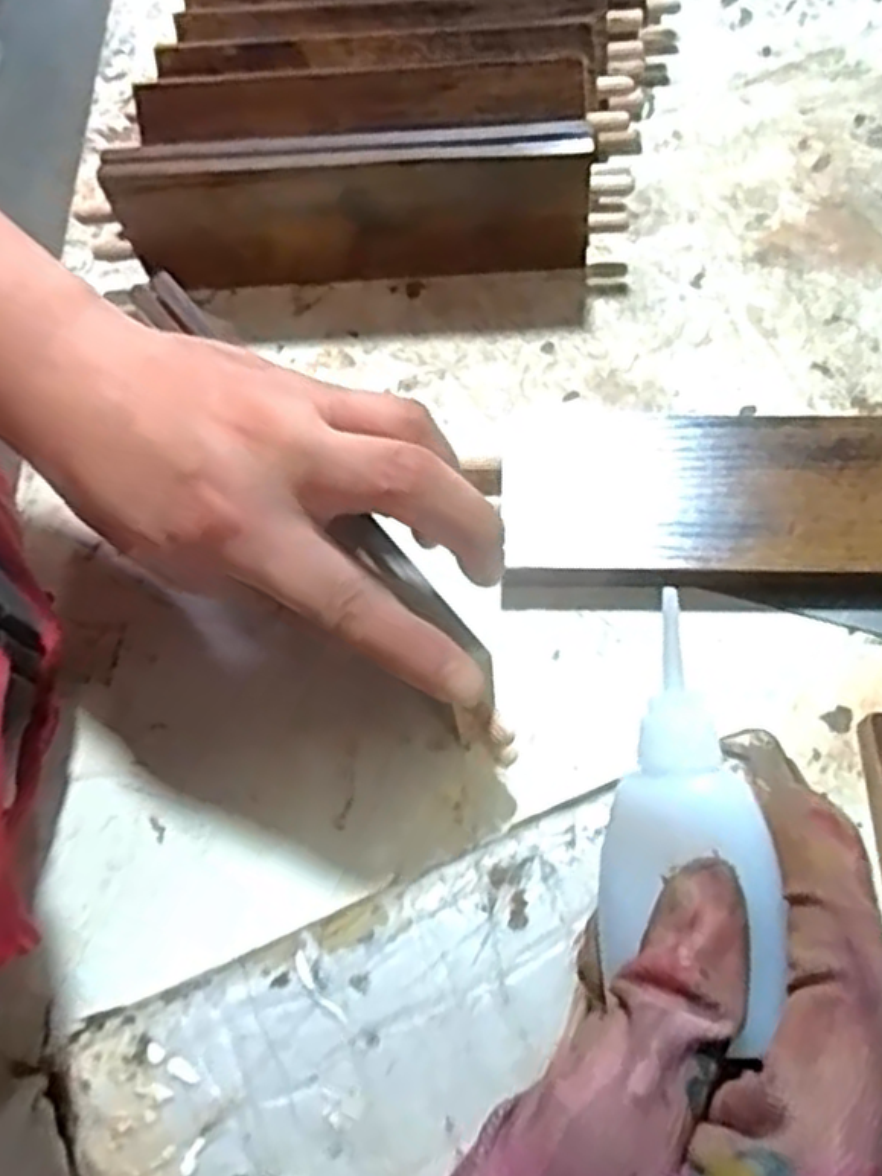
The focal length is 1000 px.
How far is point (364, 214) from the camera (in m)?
0.394
